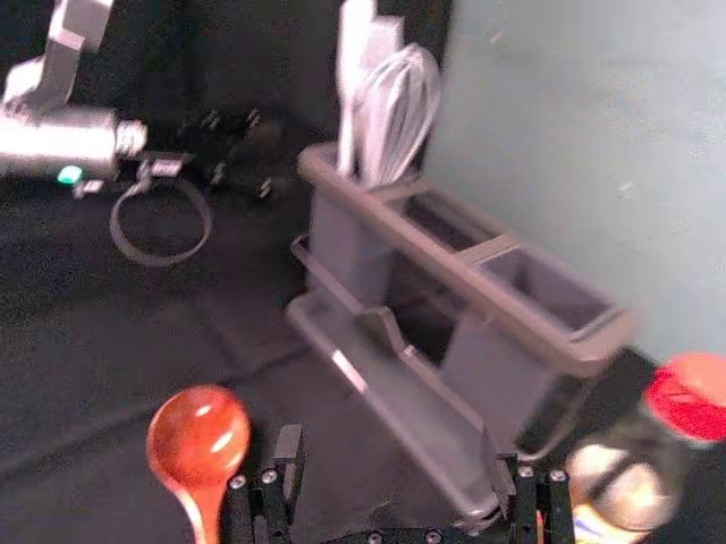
Tell me the distance from the camera to the spot at pixel (632, 229).
(A) 71 cm
(B) 43 cm
(A) 71 cm
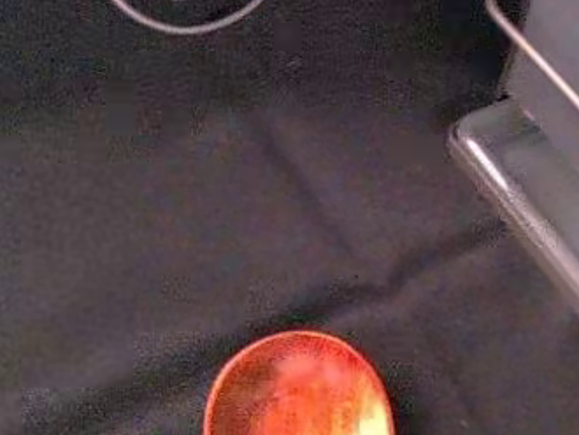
Tell me the distance from the camera to the spot at pixel (120, 114).
(A) 50 cm
(B) 32 cm
(B) 32 cm
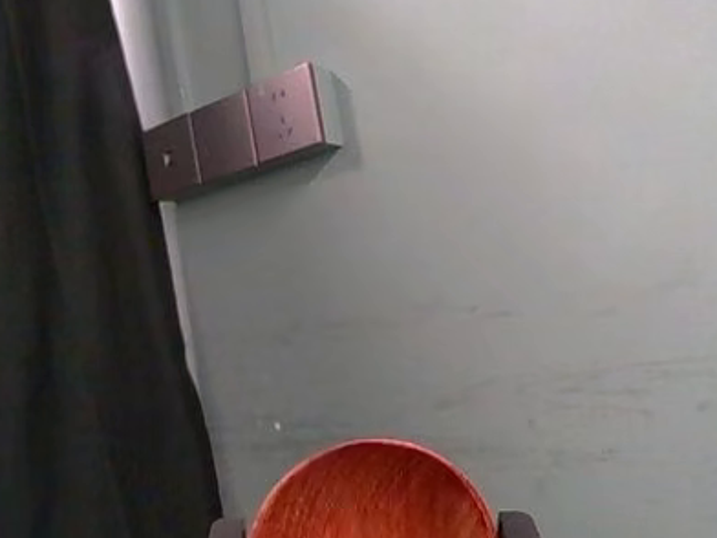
Tell me the distance from the camera to the spot at pixel (423, 15).
(A) 42 cm
(B) 25 cm
(C) 121 cm
(D) 72 cm
(D) 72 cm
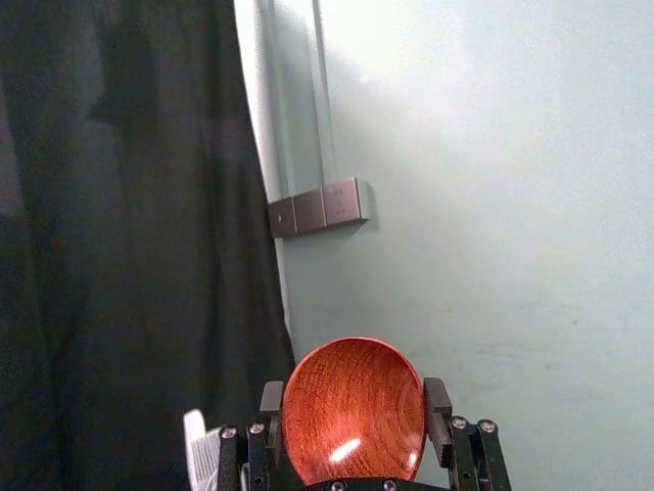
Tell me the distance from the camera to the spot at pixel (408, 269).
(A) 41 cm
(B) 21 cm
(C) 80 cm
(D) 11 cm
(C) 80 cm
